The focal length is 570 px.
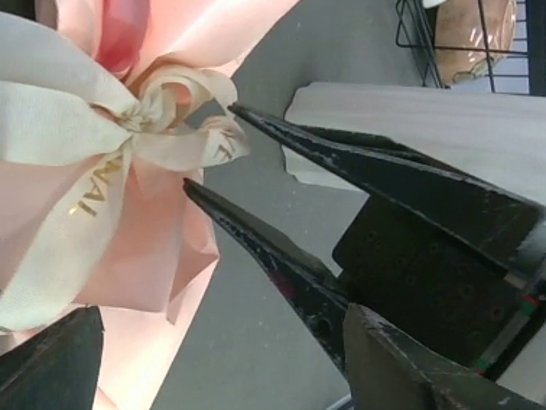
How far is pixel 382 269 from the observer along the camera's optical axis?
233 millimetres

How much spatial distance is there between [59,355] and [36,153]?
95 mm

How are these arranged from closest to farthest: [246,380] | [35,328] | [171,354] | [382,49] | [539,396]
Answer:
[539,396] < [35,328] < [171,354] < [246,380] < [382,49]

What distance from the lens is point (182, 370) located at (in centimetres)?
38.4

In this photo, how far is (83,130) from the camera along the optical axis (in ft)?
0.622

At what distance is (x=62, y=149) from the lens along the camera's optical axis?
186 millimetres

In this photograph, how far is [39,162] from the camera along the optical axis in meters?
0.182

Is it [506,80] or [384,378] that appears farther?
[506,80]

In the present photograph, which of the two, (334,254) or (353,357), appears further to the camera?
(334,254)

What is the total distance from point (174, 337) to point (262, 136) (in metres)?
0.220

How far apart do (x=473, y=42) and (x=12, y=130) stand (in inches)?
23.70

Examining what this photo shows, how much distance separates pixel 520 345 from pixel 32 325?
16.5 centimetres

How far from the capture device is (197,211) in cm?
25.8

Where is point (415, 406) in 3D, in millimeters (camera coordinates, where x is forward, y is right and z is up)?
(93, 23, -33)

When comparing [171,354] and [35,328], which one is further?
[171,354]

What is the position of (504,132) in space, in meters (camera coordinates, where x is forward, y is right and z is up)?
(0.377, 0.146, 0.045)

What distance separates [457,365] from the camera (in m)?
0.101

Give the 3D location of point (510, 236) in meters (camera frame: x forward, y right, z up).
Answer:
(0.181, 0.073, -0.010)

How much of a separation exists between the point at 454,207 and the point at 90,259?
0.425 feet

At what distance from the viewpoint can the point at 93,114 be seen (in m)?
0.192

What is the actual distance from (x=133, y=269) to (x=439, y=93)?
27.8 centimetres

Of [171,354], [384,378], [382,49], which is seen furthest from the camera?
[382,49]

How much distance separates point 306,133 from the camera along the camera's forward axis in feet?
0.726
